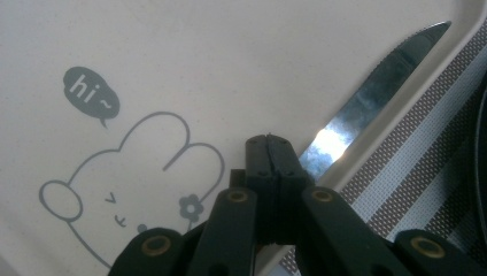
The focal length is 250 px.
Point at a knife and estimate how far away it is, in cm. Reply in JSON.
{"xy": [389, 75], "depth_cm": 12.7}
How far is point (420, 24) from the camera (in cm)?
13.3
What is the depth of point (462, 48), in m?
0.130
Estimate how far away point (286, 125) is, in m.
0.124
